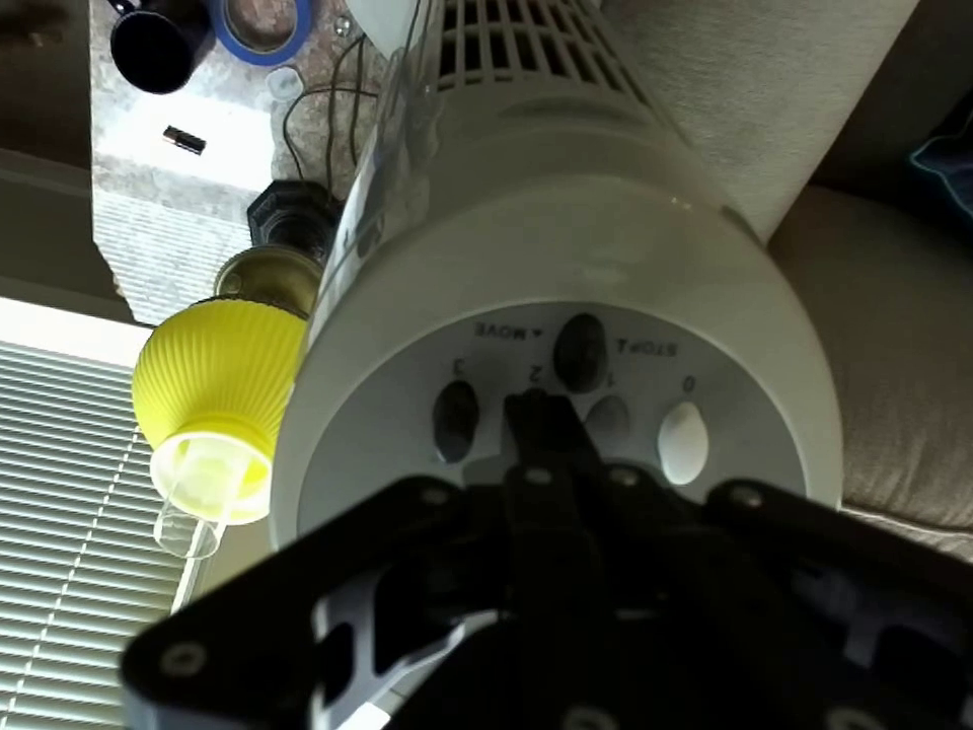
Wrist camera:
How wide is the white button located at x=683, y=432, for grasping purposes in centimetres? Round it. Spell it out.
One centimetre
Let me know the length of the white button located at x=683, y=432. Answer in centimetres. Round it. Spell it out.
Two centimetres
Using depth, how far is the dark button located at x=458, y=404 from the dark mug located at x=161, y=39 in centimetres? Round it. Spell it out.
Seventy-two centimetres
